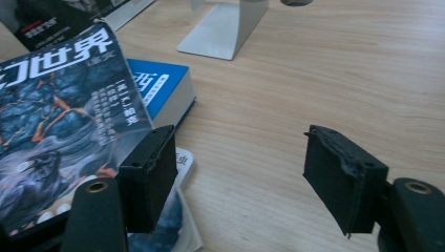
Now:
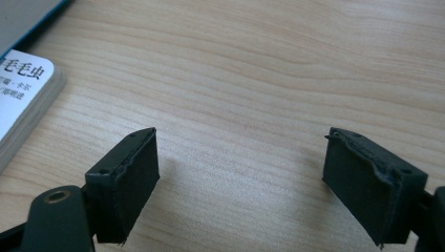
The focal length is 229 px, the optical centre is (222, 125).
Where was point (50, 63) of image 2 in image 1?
[190, 153]
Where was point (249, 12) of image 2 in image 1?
[319, 113]
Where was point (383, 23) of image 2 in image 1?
[430, 122]
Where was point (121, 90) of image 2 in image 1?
[234, 172]
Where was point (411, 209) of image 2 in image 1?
on the gripper
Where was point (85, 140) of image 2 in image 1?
[215, 208]
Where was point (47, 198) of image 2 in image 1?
on the gripper
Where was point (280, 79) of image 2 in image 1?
hidden
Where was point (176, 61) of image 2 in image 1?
[271, 151]
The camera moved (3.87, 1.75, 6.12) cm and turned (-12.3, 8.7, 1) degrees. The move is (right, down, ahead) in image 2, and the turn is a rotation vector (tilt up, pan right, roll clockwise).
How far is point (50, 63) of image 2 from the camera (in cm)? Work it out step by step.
In image 1: (190, 153)
Lens distortion: small
Corrected for the turn = (190, 153) rotated by (12.3, -8.7, -1) degrees = (154, 105)
Parallax in x = 154 - 50 = 104 px
Pixels from centre = 154 - 222 = -68 px
Depth = (focal length * move right - pixels from centre * move ahead) / parallax = (229 * 3.87 - (-68) * 6.12) / 104 = (886.23 - (-416.16)) / 104 = 1302.39 / 104 = 12.5 cm
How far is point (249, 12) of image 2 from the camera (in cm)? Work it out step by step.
In image 1: (319, 113)
Lens distortion: small
Corrected for the turn = (319, 113) rotated by (12.3, -8.7, -1) degrees = (282, 63)
Parallax in y = 63 - 12 = 51 px
Pixels from centre = 63 - 125 = -62 px
Depth = (focal length * move down - pixels from centre * move ahead) / parallax = (229 * 1.75 - (-62) * 6.12) / 51 = (400.75 - (-379.44)) / 51 = 780.19 / 51 = 15.3 cm
